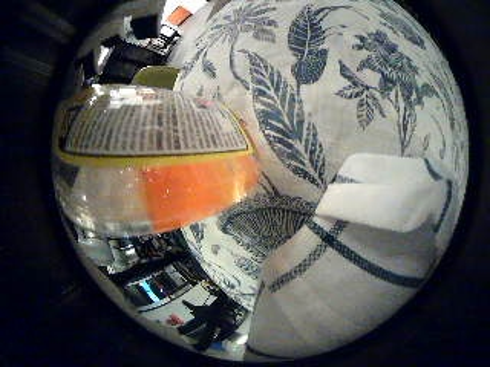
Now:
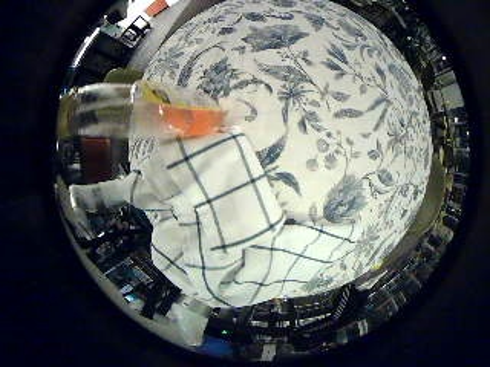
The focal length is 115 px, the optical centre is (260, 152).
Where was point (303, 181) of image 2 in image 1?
out of view
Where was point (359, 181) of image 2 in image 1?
out of view
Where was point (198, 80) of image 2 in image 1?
[353, 50]
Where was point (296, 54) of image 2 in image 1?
out of view
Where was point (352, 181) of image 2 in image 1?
out of view
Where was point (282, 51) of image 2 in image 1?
out of view
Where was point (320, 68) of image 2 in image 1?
out of view
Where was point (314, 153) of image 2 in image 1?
out of view
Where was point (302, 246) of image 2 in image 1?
out of view
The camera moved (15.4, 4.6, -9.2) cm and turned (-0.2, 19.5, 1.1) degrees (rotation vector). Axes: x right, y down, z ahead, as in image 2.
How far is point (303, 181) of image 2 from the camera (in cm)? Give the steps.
Match in image 1: out of view, so can't triangulate
Depth ≈ 15.1 cm
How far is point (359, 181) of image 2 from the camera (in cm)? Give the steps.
Match in image 1: out of view, so can't triangulate
Depth ≈ 14.3 cm
